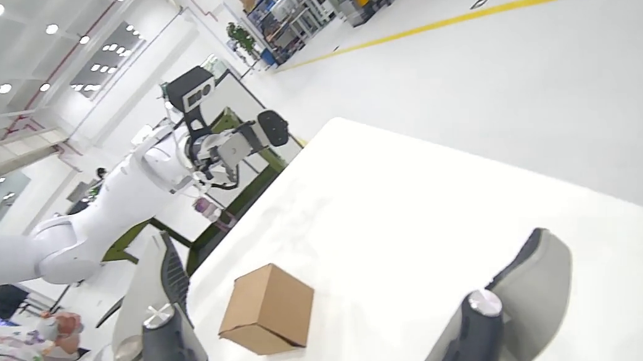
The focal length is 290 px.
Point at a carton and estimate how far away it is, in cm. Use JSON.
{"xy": [267, 317], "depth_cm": 33.8}
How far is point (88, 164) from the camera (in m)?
5.474
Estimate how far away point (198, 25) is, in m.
5.743
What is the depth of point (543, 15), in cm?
140.0
